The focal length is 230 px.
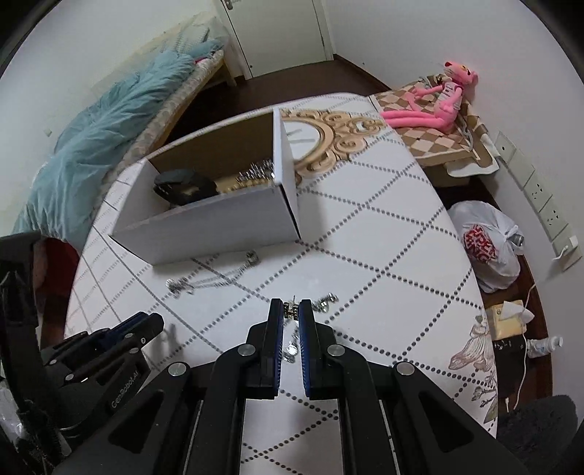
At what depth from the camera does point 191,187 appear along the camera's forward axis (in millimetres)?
219

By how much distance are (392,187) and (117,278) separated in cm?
35.1

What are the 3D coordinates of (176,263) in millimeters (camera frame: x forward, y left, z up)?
(221, 122, -16)

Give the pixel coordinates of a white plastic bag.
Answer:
[489,245]

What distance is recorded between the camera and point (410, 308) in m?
0.146

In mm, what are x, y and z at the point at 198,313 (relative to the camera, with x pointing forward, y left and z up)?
(185, 83, -58)

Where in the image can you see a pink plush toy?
[438, 102]

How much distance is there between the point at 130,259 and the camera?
0.808 feet

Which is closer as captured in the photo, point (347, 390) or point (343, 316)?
point (347, 390)

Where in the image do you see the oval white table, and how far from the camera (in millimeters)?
(383, 256), 172 millimeters

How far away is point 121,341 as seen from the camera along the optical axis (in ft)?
0.370

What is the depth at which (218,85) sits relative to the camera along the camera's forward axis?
1.792 meters

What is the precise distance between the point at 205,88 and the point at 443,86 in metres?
2.227

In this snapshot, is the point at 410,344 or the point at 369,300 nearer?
the point at 410,344

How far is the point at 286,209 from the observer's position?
16.1 cm

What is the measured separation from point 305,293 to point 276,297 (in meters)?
0.023

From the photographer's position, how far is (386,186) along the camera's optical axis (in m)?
0.205

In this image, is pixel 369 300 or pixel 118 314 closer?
pixel 369 300

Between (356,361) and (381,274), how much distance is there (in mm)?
110

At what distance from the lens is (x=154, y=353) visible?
0.570 ft
